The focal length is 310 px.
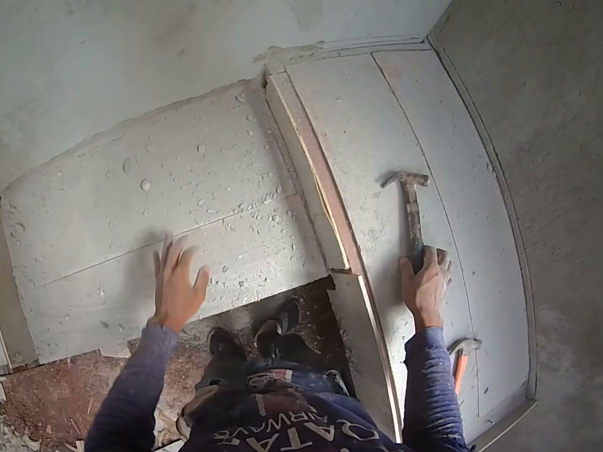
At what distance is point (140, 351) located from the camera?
1.322ft

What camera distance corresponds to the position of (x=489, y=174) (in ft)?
2.24

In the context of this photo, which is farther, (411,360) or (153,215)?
(153,215)

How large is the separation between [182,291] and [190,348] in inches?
39.08

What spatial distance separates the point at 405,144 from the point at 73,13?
674 mm

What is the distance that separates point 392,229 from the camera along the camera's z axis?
1.995 feet

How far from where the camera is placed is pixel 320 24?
0.55 metres

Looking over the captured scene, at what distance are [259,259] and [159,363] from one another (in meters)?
0.32

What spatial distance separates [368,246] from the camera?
0.59 meters

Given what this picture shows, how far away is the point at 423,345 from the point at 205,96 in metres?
0.71

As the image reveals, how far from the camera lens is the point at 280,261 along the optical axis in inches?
26.22

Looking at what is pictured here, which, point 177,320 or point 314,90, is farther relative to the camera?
point 314,90

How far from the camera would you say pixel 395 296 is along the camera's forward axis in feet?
1.95

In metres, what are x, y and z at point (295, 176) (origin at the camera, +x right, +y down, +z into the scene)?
(-0.011, -0.114, 0.699)

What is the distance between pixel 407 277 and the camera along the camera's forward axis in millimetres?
545

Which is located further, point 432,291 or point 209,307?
point 209,307

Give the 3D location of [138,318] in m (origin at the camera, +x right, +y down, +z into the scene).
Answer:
(-0.362, 0.211, 0.598)

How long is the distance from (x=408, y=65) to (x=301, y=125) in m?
0.36

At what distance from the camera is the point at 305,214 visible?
2.265 ft

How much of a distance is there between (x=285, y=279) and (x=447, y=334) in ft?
1.30

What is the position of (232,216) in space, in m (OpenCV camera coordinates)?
(-0.151, -0.021, 0.659)
